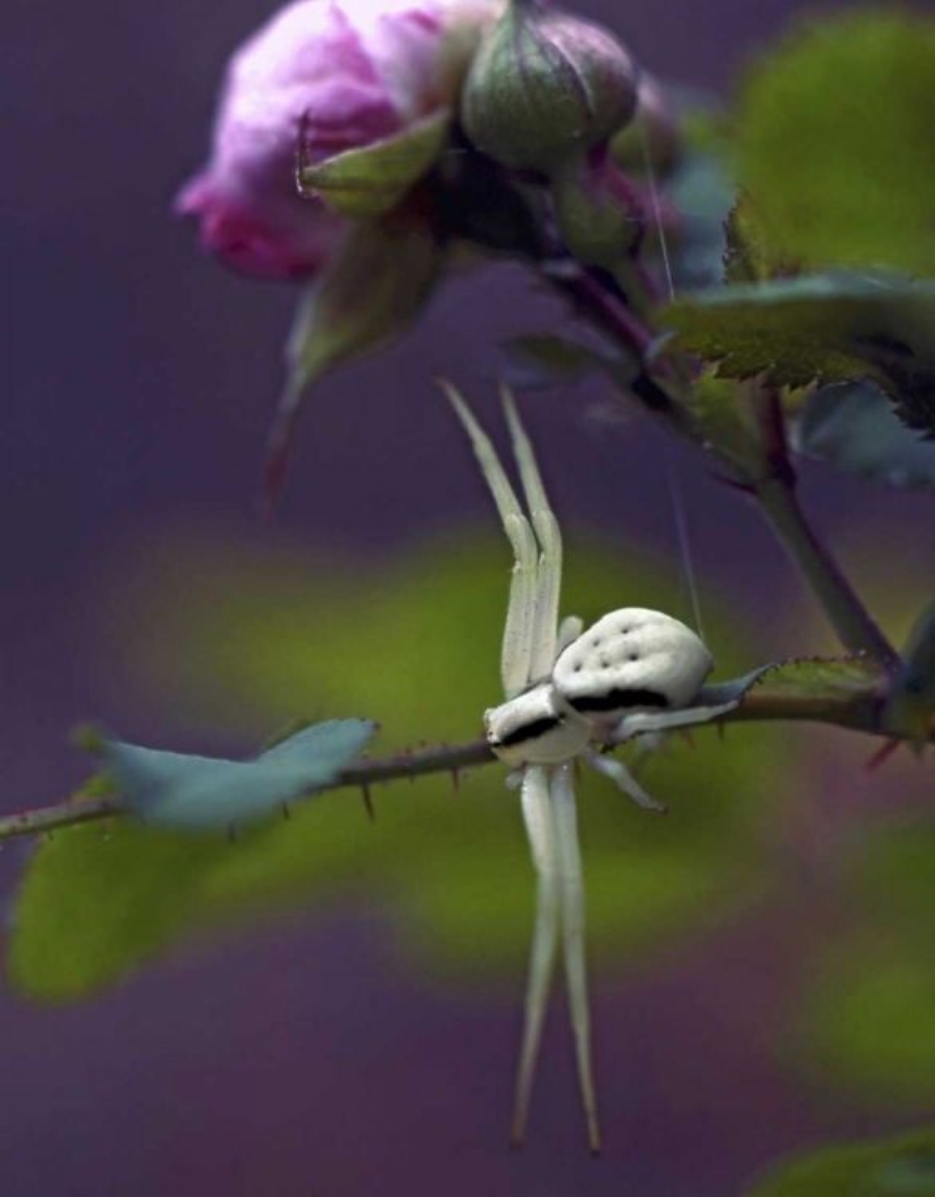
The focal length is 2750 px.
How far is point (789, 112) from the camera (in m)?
0.12
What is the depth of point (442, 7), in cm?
10.4
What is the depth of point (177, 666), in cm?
15.6
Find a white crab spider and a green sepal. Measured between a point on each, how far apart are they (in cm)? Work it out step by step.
White crab spider: pixel (564, 728), depth ≈ 9.8 cm
Green sepal: pixel (351, 313), depth ≈ 10.8 cm
Difference across the image ≈ 1.8 cm
Depth difference = 10.8 - 9.8 = 1.0 cm
Distance = sqrt(difference across the image^2 + depth difference^2) = sqrt(1.8^2 + 1.0^2) = 2.1 cm
